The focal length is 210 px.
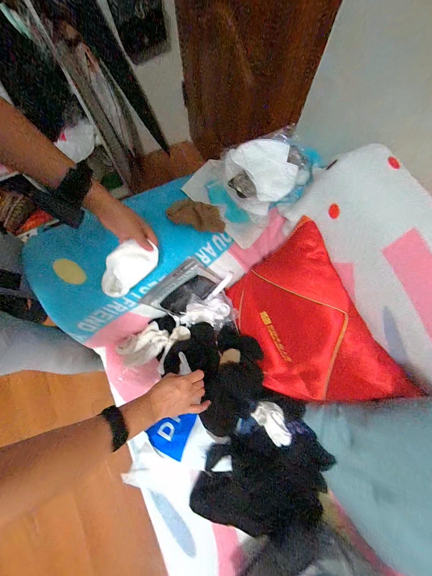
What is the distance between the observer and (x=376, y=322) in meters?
0.38

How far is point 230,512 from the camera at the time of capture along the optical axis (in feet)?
1.62

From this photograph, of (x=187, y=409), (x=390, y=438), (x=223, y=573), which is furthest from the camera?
(x=223, y=573)

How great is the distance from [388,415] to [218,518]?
0.44 meters

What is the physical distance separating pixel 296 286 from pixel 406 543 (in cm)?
48.9

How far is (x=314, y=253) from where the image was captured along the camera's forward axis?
1.304 ft

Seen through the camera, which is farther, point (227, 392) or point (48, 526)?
point (48, 526)

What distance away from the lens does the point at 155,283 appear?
19.75 inches

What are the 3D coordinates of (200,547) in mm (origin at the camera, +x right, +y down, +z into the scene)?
(-36, 601, 499)

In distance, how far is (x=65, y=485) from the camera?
1.00m

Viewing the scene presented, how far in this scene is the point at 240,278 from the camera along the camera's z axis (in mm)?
602

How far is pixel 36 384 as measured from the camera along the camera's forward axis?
1.05 metres

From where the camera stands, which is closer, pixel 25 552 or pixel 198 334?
pixel 198 334

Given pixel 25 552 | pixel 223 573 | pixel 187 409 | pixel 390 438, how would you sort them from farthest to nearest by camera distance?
pixel 25 552 > pixel 223 573 > pixel 187 409 > pixel 390 438

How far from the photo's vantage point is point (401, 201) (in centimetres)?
32.6

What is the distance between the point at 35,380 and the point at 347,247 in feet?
4.61

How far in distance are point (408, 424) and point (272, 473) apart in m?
0.34

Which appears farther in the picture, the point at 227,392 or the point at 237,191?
the point at 227,392

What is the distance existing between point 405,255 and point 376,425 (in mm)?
284

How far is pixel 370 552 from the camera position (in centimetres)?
48.0

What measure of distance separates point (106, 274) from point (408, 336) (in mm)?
552

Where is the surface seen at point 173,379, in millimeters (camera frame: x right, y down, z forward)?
(-86, 184, 434)

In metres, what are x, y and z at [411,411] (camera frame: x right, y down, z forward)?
(0.280, 0.176, 0.307)
